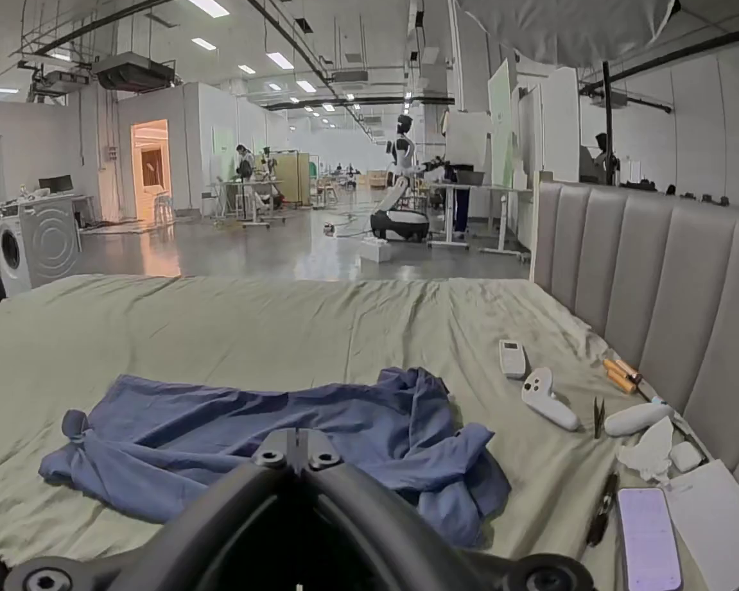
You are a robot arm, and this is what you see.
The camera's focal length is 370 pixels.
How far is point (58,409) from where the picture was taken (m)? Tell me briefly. Maybe 0.5 m.
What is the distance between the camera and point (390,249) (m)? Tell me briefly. Looks like 3.6 m.
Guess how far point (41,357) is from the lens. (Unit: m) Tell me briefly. The camera is 0.6 m from point (41,357).
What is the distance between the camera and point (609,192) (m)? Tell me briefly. Roughly 0.7 m from the viewpoint.
